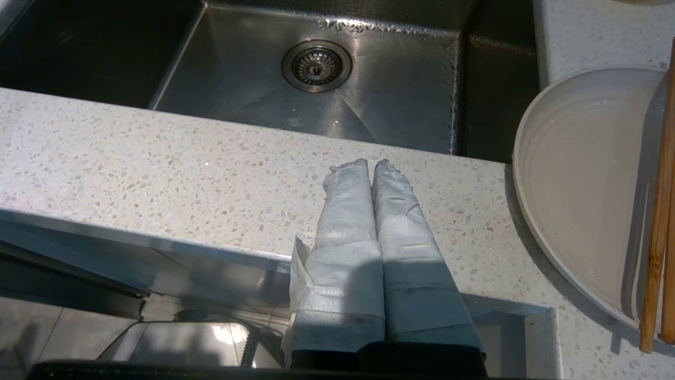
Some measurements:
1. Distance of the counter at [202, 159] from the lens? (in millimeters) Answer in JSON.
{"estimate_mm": 264}
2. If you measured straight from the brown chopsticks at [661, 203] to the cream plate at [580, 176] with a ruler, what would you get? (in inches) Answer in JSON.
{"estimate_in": 1.8}
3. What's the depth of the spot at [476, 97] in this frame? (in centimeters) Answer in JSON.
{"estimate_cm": 49.5}
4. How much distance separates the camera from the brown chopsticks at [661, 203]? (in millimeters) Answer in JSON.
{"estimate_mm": 217}
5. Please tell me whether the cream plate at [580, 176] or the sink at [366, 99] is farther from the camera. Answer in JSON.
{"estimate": "sink"}
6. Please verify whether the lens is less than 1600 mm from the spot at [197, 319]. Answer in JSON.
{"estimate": true}
